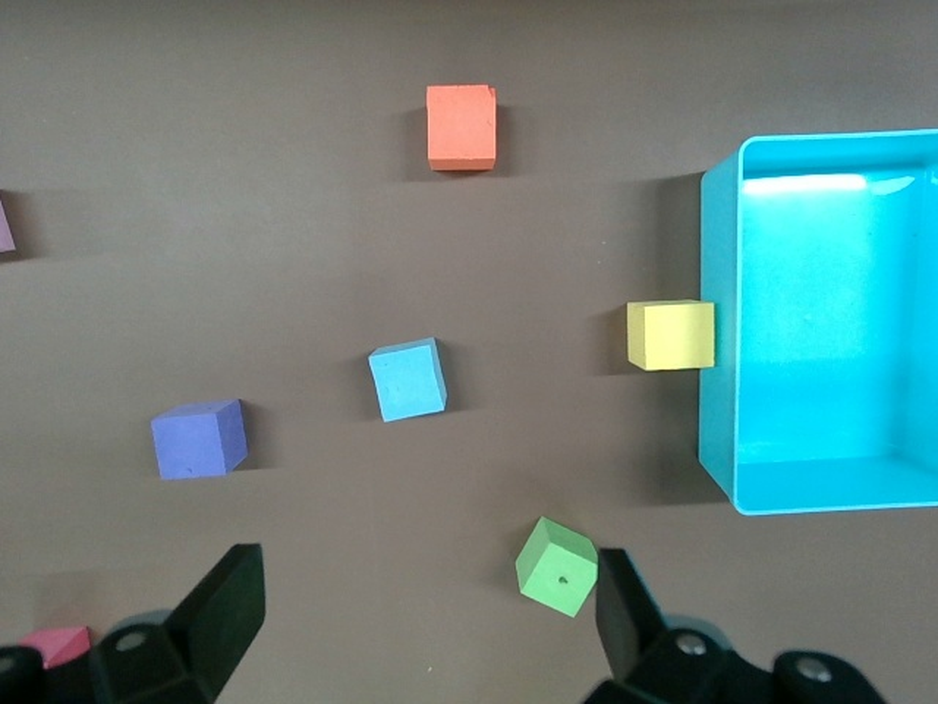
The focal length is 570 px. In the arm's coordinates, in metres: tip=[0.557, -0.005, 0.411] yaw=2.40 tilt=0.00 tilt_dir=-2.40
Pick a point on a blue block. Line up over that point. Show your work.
Blue block: pixel (405, 370)
Where the gripper would land: (458, 366)
Error right in the image ~ -0.047 m
Error up in the image ~ 0.004 m
Image right, in the arm's axes = (cos(yaw), sin(yaw)) = (cos(2.40), sin(2.40)) = (-0.737, 0.675)
Image up, in the arm's axes = (-sin(yaw), cos(yaw)) = (-0.675, -0.737)
Move = error right * image right + error up * image up = -0.047 * (-0.737, 0.675) + 0.004 * (-0.675, -0.737) = (0.032, -0.035) m
Target = tip + move = (0.557, -0.005) + (0.032, -0.035) = (0.589, -0.040) m
Length of the move = sqrt(0.032**2 + (-0.035)**2) = 0.047 m
Lined up already (within 0.02 m)? 0.047 >= 0.02, so no
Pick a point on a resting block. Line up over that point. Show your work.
Resting block: pixel (559, 561)
Where the gripper would land: (458, 366)
Error right in the image ~ 0.096 m
Error up in the image ~ -0.183 m
Image right, in the arm's axes = (cos(yaw), sin(yaw)) = (cos(2.40), sin(2.40)) = (-0.737, 0.675)
Image up, in the arm's axes = (-sin(yaw), cos(yaw)) = (-0.675, -0.737)
Move = error right * image right + error up * image up = 0.096 * (-0.737, 0.675) + (-0.183) * (-0.675, -0.737) = (0.053, 0.200) m
Target = tip + move = (0.557, -0.005) + (0.053, 0.200) = (0.610, 0.195) m
Length of the move = sqrt(0.053**2 + 0.200**2) = 0.207 m
Lined up already (within 0.02 m)? 0.207 >= 0.02, so no
